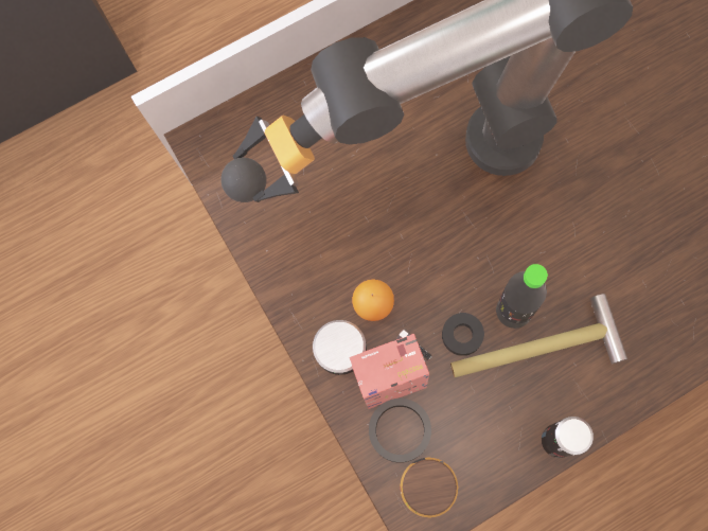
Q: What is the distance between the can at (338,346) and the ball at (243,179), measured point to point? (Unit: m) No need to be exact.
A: 0.3
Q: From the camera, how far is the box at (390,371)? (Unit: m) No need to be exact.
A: 1.1
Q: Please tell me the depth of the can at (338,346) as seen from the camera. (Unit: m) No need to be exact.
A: 1.3
